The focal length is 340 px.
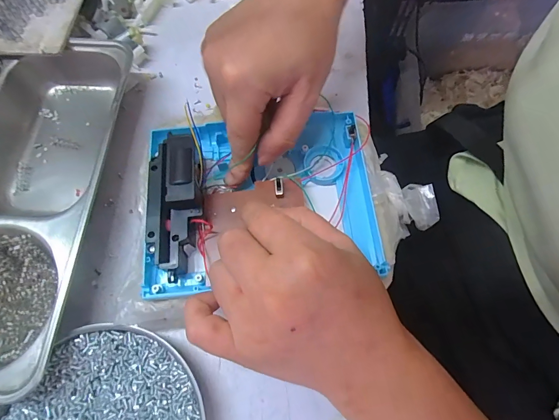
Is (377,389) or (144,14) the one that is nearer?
(377,389)

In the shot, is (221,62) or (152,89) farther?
(152,89)

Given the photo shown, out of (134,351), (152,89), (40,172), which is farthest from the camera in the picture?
(152,89)

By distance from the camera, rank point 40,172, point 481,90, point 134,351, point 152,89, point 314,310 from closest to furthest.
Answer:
point 314,310
point 134,351
point 40,172
point 152,89
point 481,90

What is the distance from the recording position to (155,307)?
0.726 ft

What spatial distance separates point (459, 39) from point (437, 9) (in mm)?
124

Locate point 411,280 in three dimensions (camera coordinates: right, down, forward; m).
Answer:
(0.132, 0.071, 0.337)

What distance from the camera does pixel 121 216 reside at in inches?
11.12

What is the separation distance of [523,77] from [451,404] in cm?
20.5

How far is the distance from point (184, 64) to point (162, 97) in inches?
1.69

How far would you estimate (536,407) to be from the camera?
0.975 feet

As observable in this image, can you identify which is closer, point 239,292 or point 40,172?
point 239,292

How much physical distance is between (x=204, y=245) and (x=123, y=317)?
2.79 inches

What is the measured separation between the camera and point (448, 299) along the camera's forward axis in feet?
1.061

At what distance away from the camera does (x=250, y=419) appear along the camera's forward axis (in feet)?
0.763

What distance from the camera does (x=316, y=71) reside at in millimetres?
204

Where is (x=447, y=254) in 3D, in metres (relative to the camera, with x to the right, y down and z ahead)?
(0.165, 0.043, 0.330)

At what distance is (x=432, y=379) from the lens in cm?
16.7

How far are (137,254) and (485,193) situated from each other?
0.986ft

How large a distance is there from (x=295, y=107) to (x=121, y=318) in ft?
0.587

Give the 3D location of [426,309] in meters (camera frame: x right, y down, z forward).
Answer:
(0.142, 0.096, 0.326)

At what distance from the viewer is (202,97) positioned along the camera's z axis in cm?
32.9

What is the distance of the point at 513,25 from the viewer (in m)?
0.762
